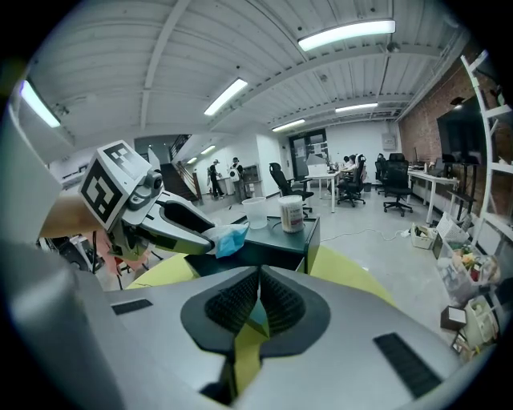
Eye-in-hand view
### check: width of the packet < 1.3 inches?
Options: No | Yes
No

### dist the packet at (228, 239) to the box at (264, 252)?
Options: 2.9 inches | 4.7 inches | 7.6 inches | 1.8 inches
4.7 inches

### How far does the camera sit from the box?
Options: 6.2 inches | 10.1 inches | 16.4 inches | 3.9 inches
10.1 inches

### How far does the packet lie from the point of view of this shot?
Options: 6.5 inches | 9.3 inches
6.5 inches

